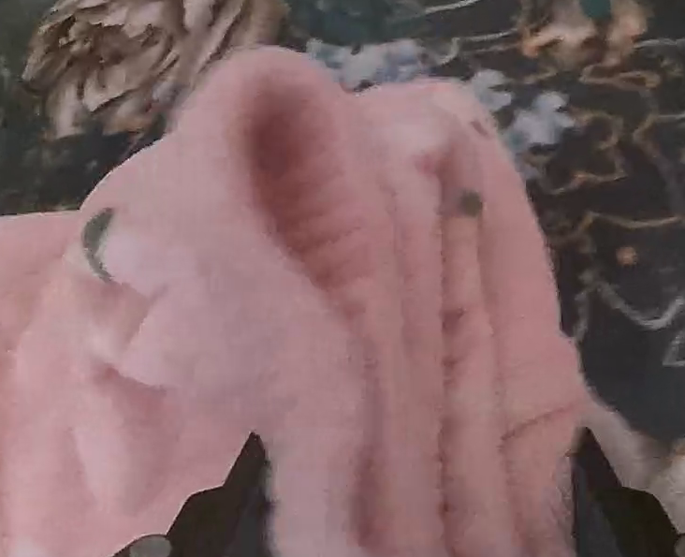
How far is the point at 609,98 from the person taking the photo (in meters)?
0.21

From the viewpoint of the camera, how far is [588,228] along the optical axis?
204mm

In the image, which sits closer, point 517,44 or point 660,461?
point 660,461

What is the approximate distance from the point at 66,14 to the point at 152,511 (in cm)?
38.2

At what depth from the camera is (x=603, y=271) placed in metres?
0.20

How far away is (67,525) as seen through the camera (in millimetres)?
140

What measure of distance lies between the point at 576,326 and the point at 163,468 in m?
0.15

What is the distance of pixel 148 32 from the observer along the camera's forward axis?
1.048 feet

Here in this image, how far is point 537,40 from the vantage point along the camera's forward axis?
232 mm

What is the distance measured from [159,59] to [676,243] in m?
0.29

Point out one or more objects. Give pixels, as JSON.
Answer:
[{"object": "pink garment", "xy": [272, 379]}]

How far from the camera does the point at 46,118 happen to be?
334mm

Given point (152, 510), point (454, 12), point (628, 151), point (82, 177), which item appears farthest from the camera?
point (82, 177)

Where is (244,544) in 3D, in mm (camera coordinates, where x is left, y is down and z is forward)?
(16, 41, 82)

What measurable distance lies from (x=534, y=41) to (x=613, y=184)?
7.9cm

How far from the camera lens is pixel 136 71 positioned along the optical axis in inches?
12.30

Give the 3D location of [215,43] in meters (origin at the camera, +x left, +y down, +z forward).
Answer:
(0.073, -0.129, 0.296)

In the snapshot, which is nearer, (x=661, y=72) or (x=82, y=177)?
(x=661, y=72)
